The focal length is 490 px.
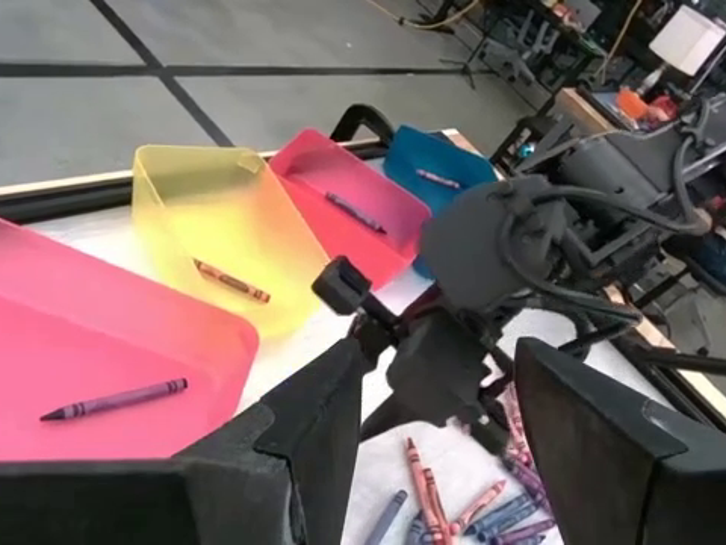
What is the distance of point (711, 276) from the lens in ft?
8.276

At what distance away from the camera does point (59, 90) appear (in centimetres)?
186.0

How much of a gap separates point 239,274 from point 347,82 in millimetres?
2944

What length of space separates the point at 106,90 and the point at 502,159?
2.253 m

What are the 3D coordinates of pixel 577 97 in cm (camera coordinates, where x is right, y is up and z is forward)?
(103.7, 84.6, 230.6)

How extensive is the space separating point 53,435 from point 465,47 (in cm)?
557.7

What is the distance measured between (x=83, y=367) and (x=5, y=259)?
0.303 feet

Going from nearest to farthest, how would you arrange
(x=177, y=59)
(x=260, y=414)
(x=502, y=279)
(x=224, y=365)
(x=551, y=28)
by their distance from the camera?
(x=260, y=414) → (x=502, y=279) → (x=224, y=365) → (x=177, y=59) → (x=551, y=28)

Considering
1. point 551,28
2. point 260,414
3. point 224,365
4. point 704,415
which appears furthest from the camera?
point 551,28

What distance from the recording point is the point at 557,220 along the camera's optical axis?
257mm

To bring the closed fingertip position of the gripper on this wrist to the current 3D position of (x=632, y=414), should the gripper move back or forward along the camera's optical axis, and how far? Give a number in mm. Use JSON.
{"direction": "back", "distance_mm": 42}

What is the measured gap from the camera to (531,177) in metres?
0.261

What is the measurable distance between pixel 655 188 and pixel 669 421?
0.248 m

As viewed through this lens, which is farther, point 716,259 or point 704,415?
point 716,259

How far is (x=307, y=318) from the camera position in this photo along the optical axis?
480mm

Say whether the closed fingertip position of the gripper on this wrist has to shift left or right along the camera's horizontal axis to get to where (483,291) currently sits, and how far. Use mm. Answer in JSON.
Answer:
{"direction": "right", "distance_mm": 47}

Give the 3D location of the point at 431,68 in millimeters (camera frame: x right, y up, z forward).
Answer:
(621, 1820, 4357)

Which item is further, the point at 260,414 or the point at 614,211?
the point at 614,211

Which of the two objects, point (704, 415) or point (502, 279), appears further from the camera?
point (704, 415)

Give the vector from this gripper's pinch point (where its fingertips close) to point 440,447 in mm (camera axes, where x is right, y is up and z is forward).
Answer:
(62, -155, 376)

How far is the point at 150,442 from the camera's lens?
0.353 meters

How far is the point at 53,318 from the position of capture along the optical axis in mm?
380

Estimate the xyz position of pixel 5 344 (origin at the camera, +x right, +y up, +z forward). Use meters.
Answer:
(-0.247, -0.050, 0.351)

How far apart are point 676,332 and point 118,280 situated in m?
3.797

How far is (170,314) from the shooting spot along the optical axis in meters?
0.379

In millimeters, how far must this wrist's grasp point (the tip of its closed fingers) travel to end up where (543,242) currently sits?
169

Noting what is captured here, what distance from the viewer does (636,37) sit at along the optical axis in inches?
146.66
